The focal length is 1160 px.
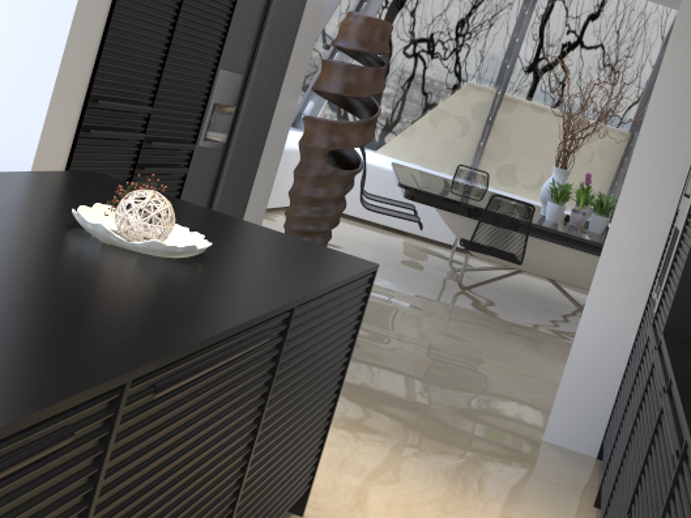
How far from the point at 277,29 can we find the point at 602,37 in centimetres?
628

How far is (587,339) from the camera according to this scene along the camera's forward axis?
5495 mm

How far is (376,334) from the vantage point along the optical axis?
22.7 feet

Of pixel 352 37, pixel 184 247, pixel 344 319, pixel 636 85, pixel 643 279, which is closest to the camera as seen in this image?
pixel 184 247

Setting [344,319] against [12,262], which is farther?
[344,319]

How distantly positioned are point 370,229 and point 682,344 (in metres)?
8.02

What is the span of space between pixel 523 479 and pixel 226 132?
2.47 meters

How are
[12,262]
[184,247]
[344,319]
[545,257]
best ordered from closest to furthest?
[12,262]
[184,247]
[344,319]
[545,257]

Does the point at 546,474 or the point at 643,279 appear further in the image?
the point at 643,279

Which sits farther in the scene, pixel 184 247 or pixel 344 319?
pixel 344 319

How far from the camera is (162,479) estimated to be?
2.22 metres

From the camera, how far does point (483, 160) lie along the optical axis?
1240 centimetres

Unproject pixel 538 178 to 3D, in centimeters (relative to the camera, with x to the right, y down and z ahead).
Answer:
(210, -87, 1243)

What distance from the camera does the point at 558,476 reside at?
5050 mm

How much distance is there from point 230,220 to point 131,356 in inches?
70.6

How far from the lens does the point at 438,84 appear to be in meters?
12.2

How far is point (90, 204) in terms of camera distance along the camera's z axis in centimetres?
324

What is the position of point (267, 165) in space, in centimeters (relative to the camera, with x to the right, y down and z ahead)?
(-47, -56, 704)

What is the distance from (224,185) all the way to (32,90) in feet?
6.73

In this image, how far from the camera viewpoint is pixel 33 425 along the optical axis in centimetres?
159

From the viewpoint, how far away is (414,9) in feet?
38.9

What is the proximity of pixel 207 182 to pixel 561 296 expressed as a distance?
568 cm

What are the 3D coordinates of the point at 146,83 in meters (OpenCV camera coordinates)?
(-0.86, -0.76, 5.12)
